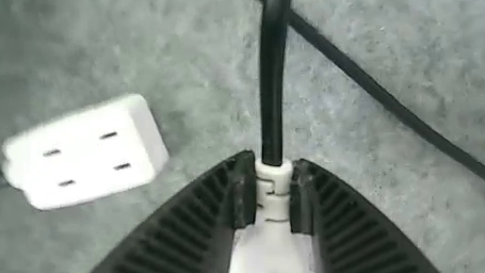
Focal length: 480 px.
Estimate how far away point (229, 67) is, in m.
0.211
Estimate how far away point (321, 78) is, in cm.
20.6
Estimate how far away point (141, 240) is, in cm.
9.4
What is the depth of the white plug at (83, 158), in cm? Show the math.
Real size ≈ 3.5 cm
Edge pixels: (69, 114), (96, 198)
Size in the image = sqrt((96 - 69)^2 + (198 - 114)^2) = 88 px
Depth = focal length * real size / size in the image = 480 * 3.5 / 88 = 19.1 cm
